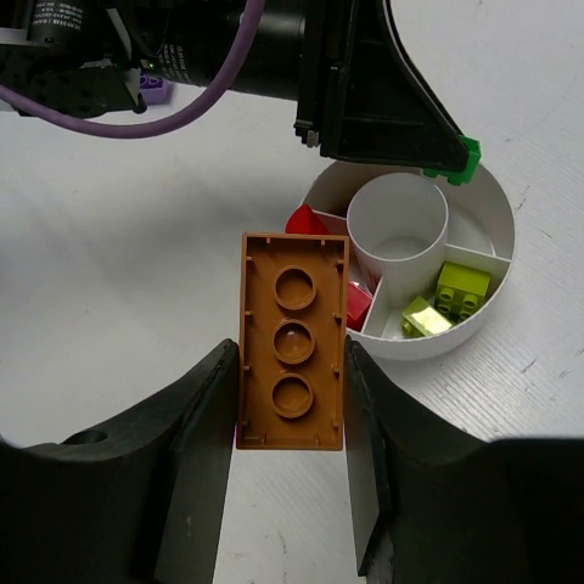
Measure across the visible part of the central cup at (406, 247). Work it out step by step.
Physical size ~ 8.5 cm
Endpoints: (383, 175), (422, 293)
Apparent size = sqrt((422 - 383)**2 + (293 - 175)**2) = 124 px
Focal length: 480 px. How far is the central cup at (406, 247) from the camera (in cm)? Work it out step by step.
Depth = focal length * physical size / apparent size = 480 * 8.5 / 124 = 32.9 cm
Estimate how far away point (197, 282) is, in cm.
44.8
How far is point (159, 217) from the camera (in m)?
0.483
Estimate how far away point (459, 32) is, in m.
0.472
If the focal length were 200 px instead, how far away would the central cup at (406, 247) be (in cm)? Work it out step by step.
Depth = focal length * physical size / apparent size = 200 * 8.5 / 124 = 13.7 cm
